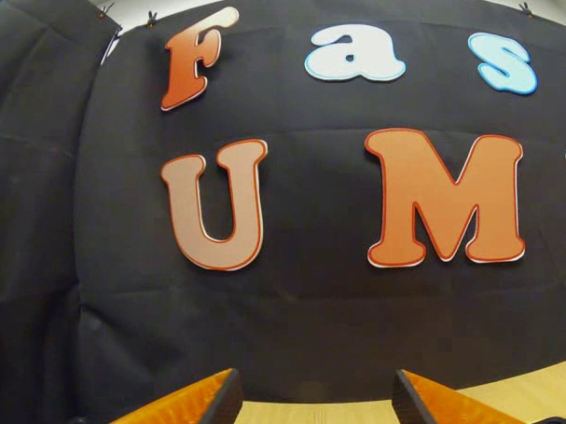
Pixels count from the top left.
> How much distance separates the camera from the black cloth wall at [318, 315]? A rough figure will do.
60 cm.
> Say the depth of the surface at [489, 200]. A rough figure will do.
55 cm.
> From the camera's point of view, is the surface at [472, 280] more than 100 cm away? Answer yes or no.
No.
> How much distance separates the camera from the surface at [222, 48]? A rough figure will do.
70 cm.
> Give me the depth of the surface at [74, 216]. A rough figure will do.
68 cm.
